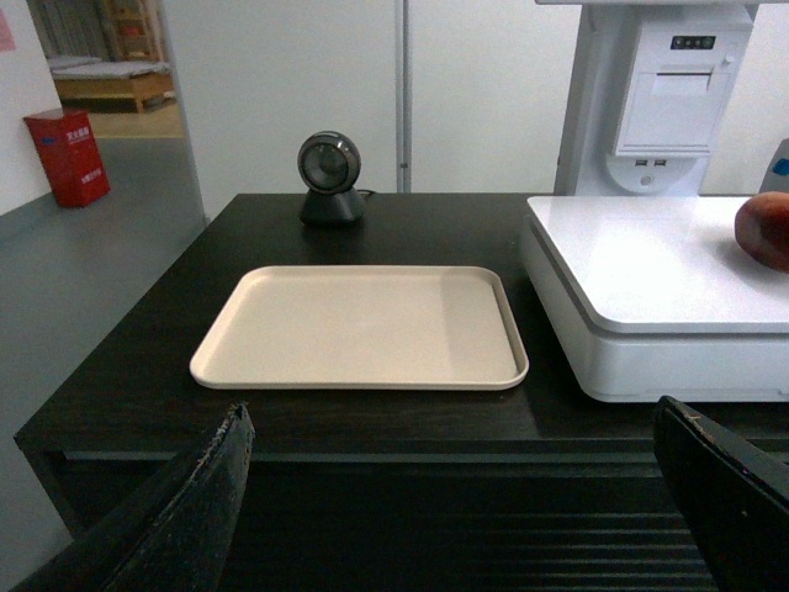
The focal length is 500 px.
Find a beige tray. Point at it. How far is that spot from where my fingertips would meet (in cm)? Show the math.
Where the fingertips would meet: at (450, 418), depth ≈ 10.0 cm
Beige tray: at (365, 326), depth ≈ 51.4 cm
Forward = object depth - fingertip depth = 51.4 - 10.0 = 41.4 cm
Right of the fingertips ≈ -5.2 cm
Down from the fingertips ≈ -0.2 cm
Straight-line distance = sqrt(forward^2 + right^2 + down^2) = sqrt(41.4^2 + (-5.2)^2 + (-0.2)^2) = 41.7 cm
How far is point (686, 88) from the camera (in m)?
0.569
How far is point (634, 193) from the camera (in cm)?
66.1
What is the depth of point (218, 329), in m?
0.494
